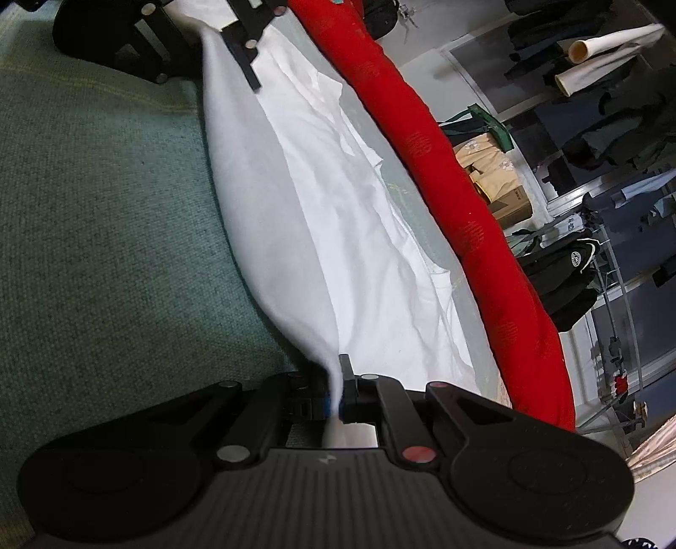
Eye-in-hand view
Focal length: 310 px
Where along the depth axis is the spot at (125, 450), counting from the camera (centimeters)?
4.8
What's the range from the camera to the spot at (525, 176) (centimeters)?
178.9
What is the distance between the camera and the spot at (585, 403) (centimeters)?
169.1
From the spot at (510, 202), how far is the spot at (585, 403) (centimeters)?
164.7
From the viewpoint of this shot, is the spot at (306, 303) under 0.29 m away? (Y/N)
Y
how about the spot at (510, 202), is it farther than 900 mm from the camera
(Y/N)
Y
